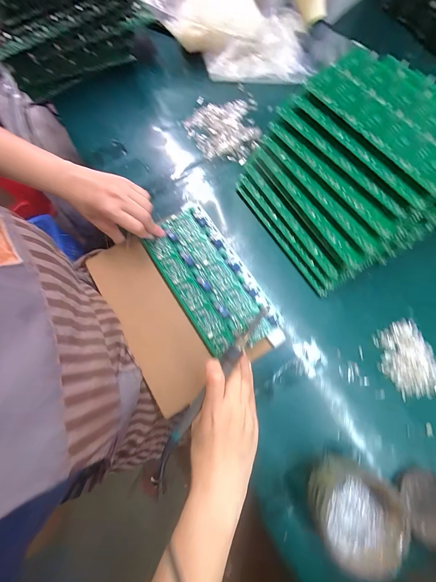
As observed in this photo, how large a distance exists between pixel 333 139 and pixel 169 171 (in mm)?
258

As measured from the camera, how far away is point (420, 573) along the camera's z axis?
24.8 centimetres

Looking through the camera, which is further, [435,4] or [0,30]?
[435,4]

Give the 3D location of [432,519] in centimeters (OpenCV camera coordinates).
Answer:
(23.7, 25.2, 26.4)

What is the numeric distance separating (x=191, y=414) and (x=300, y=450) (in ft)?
0.48

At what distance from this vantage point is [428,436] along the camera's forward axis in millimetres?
297

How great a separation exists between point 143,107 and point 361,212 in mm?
443

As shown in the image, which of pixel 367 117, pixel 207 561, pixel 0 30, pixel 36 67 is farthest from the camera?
pixel 36 67

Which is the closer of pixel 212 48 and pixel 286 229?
pixel 286 229

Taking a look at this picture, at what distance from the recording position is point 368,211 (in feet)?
1.02

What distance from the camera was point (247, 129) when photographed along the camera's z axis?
17.35 inches

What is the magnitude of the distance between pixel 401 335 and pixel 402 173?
209mm

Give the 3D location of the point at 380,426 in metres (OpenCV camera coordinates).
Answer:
(0.203, 0.170, 0.300)

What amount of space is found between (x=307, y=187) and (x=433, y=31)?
51.3cm

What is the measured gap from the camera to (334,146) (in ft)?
1.05

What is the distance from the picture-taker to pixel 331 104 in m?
0.32

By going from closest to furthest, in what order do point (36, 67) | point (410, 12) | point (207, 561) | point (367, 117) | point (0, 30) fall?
point (207, 561) → point (367, 117) → point (0, 30) → point (36, 67) → point (410, 12)

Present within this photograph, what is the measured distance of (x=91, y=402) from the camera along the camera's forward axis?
0.20m

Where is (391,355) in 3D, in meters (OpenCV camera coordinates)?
(0.234, 0.087, 0.323)

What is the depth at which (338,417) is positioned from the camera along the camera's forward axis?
306 millimetres

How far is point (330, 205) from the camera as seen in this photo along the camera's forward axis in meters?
0.32

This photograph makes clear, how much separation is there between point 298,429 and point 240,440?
10.2 centimetres

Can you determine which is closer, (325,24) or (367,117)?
(367,117)
